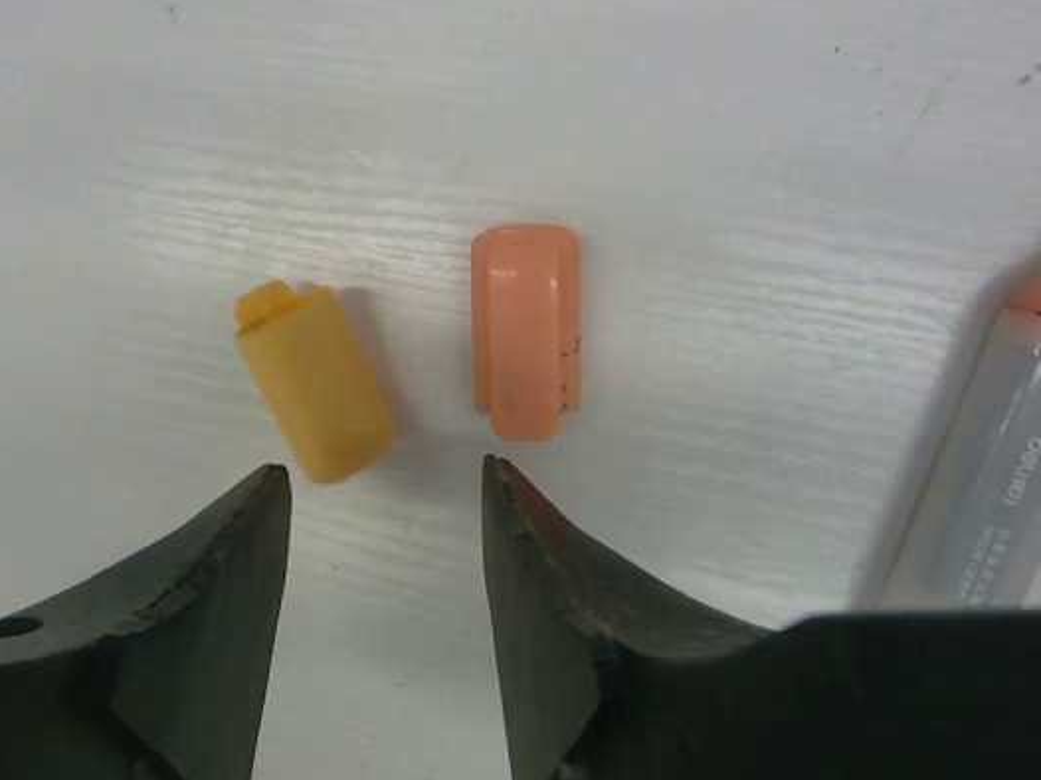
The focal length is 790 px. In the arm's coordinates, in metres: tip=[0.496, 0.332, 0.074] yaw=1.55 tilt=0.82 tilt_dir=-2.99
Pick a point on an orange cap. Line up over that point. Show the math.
Orange cap: pixel (529, 264)
Where the gripper would land: (418, 446)
Gap right in the image: about 0.027 m
Gap up in the image: about 0.041 m
Image right, in the arm's axes = (cos(yaw), sin(yaw)) = (cos(1.55), sin(1.55)) = (0.021, 1.000)
Image up, in the arm's axes = (-sin(yaw), cos(yaw)) = (-1.000, 0.021)
Move = gap right * image right + gap up * image up = 0.027 * (0.021, 1.000) + 0.041 * (-1.000, 0.021) = (-0.040, 0.028) m
Goal = tip + move = (0.496, 0.332) + (-0.040, 0.028) = (0.456, 0.360) m
Length of the move = sqrt((-0.040)^2 + 0.028^2) = 0.049 m
Lined up before the move (within 0.02 m)? 0.049 >= 0.02, so no
